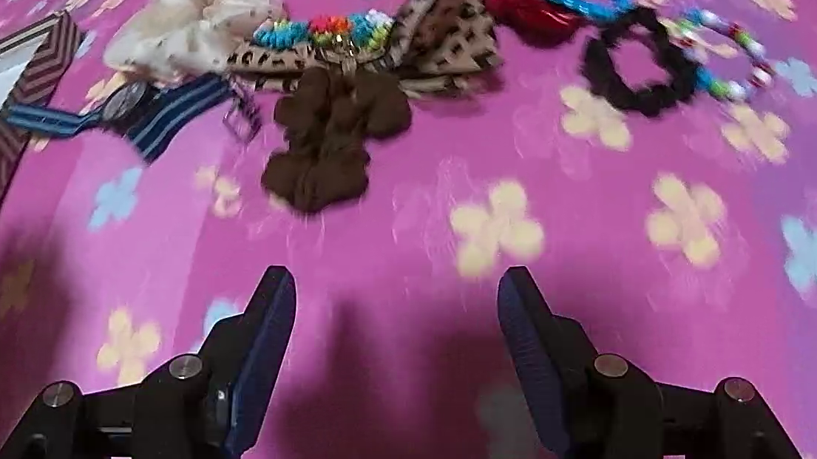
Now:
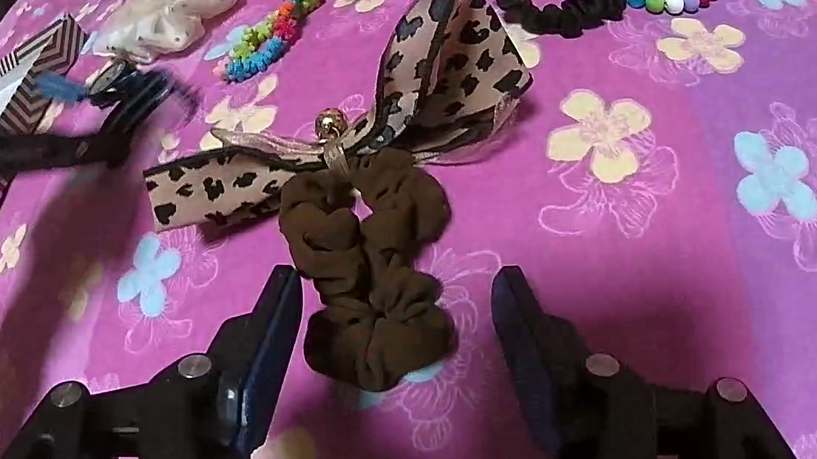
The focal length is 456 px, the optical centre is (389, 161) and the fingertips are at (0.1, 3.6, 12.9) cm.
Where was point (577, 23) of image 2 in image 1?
[658, 104]
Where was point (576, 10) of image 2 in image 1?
[660, 93]
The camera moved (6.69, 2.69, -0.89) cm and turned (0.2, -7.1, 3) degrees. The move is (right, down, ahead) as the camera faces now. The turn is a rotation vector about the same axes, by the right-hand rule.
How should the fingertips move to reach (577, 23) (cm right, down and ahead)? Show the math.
Match in image 1: (658, 104)
Lens distortion: too large to triangulate
Estimated depth ≈ 17.8 cm
Right of the camera ≈ 8.1 cm
Down from the camera ≈ -6.0 cm
From the fingertips = (right, down, depth) - fingertips = (8.1, -6.0, 17.8) - (0.1, 3.6, 12.9) = (8.0, -9.6, 4.9) cm
Between the fingers? no
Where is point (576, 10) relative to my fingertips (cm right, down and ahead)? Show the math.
Match in image 1: (660, 93)
Lens distortion: too large to triangulate
Estimated depth ≈ 17.9 cm
Right of the camera ≈ 8.1 cm
Down from the camera ≈ -6.6 cm
From the fingertips = (right, down, depth) - fingertips = (8.1, -6.6, 17.9) - (0.1, 3.6, 12.9) = (8.0, -10.2, 5.0) cm
Between the fingers? no
